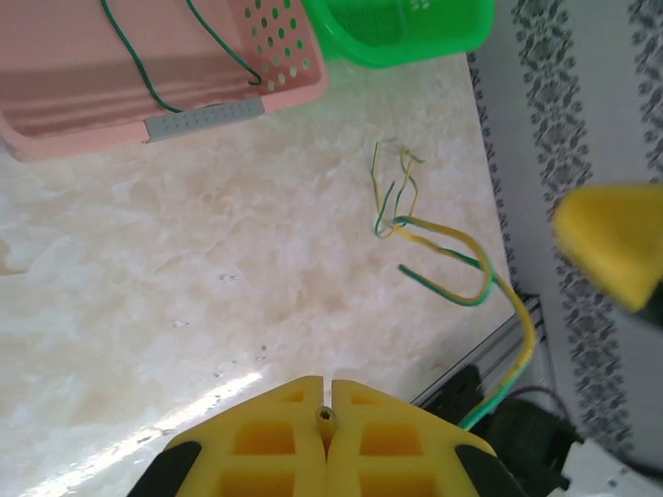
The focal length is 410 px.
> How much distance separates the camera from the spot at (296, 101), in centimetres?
28.7 centimetres.
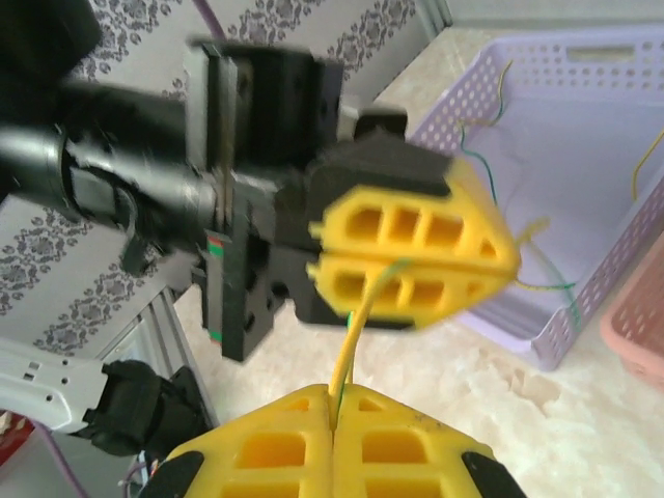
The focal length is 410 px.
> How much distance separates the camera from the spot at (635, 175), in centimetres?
39.0 centimetres.
